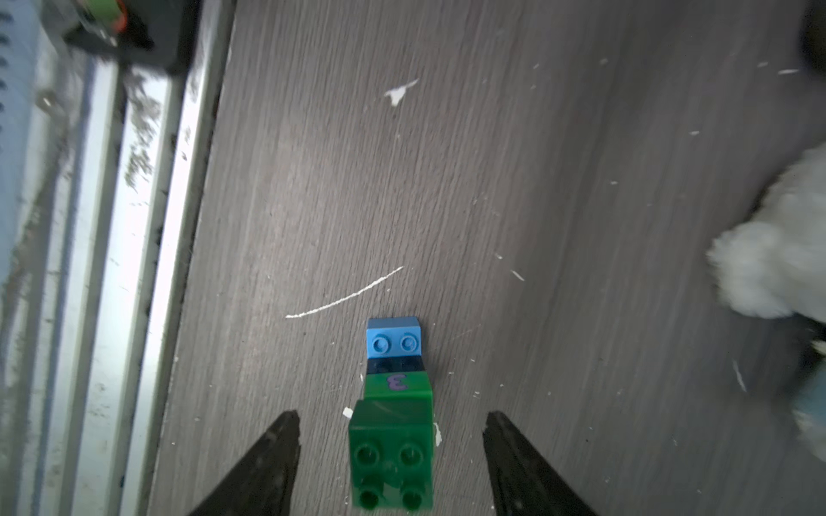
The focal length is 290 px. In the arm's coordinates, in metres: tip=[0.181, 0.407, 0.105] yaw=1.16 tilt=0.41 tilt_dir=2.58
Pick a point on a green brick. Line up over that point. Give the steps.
Green brick: pixel (393, 455)
Spot straight below the gripper: (392, 346)
Gap right in the picture: about -0.001 m
Gap up in the picture: about -0.019 m
Picture right, in the arm's axes = (cos(yaw), sin(yaw)) = (cos(1.16), sin(1.16)) = (0.399, 0.917)
Picture up, in the arm's axes = (-sin(yaw), cos(yaw)) = (-0.917, 0.399)
Move = gap right * picture right + gap up * picture up = -0.001 * (0.399, 0.917) + (-0.019) * (-0.917, 0.399) = (0.017, -0.008) m
New position = tip + move = (0.181, 0.407) + (0.017, -0.008) = (0.198, 0.399) m
Distance to move = sqrt(0.017^2 + (-0.008)^2) = 0.019 m
Lined up already (within 0.02 m)? 0.019 < 0.02, so yes
